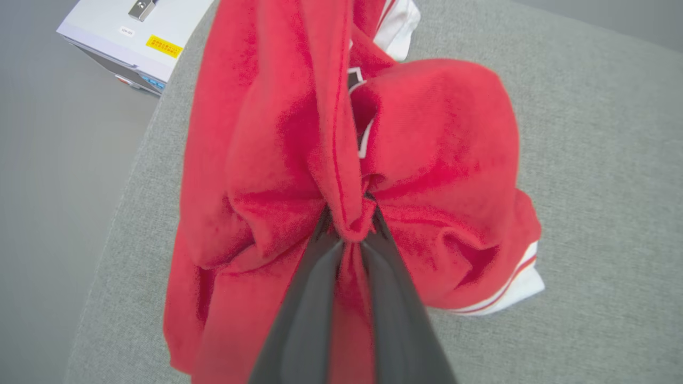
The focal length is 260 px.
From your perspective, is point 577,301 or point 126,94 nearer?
point 577,301

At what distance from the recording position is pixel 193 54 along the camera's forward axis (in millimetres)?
209

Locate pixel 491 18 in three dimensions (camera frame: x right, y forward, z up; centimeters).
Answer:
(12.0, 20.4, 13.1)

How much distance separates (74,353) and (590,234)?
342 mm

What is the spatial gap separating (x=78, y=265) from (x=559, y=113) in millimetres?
824

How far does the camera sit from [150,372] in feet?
0.49

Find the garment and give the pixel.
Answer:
[438, 160]

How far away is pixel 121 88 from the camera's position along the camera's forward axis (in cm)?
61.1

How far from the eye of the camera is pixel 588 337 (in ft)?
0.47

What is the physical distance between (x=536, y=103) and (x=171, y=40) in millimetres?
519

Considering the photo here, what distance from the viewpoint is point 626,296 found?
0.15 m

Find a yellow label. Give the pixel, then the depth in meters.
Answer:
[164, 47], 0.421 meters

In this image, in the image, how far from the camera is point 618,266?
0.498 ft

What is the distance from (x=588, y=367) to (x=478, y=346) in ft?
0.22

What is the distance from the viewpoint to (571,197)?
0.16 m

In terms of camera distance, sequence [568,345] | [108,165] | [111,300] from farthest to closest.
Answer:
[108,165] > [111,300] > [568,345]

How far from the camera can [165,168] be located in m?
0.18

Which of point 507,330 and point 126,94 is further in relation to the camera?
point 126,94

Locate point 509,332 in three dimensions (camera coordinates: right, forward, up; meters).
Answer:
(0.096, 0.145, -0.086)
